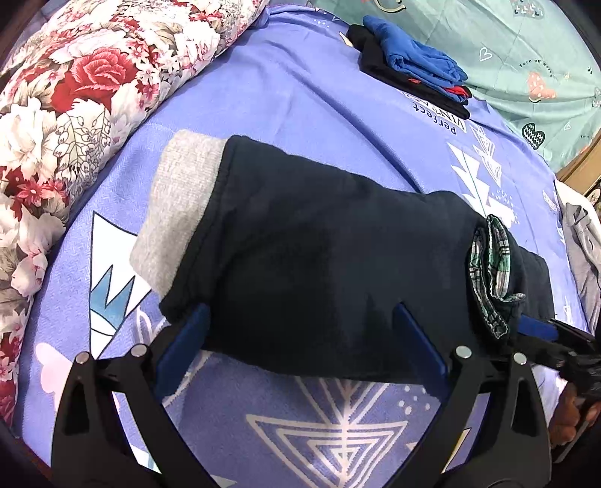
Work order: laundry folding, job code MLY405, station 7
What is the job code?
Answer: The job code is MLY405.
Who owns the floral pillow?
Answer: Can't tell from the photo.
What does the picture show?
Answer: Black gripper jaws with blue pads reach toward a dark folded garment with a grey band, lying on a printed bedsheet beside a floral cushion and other folded clothes.
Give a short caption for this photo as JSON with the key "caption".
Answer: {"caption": "Robot grippers over a dark garment on a patterned bed"}
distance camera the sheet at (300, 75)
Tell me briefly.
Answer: From the viewpoint of this photo, the sheet at (300, 75) is 26.0 centimeters away.
